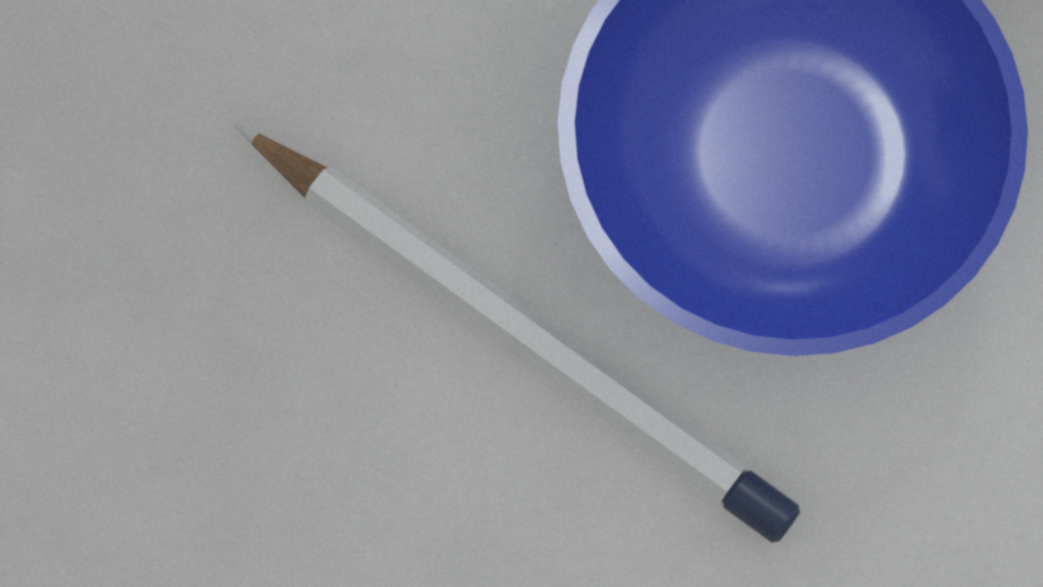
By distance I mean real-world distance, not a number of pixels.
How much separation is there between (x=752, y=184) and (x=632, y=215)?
0.079ft

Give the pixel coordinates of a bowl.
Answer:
(793, 161)

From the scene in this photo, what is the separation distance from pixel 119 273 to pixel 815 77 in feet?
0.442

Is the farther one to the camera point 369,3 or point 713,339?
point 369,3

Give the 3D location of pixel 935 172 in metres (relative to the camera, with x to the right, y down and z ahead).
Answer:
(0.077, -0.022, 0.602)

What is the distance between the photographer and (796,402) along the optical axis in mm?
598

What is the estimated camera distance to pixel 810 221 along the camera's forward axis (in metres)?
0.601

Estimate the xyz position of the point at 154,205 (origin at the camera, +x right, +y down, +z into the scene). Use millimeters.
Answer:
(-69, -16, 607)

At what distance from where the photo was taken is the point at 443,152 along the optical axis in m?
0.609

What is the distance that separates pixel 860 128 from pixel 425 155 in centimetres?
8.2

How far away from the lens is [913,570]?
590 millimetres

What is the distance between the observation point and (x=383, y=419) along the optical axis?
59.7cm

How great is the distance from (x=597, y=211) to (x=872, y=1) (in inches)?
2.68

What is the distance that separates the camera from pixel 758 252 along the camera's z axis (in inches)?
23.63

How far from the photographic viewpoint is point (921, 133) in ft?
1.983

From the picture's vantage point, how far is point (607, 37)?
596mm
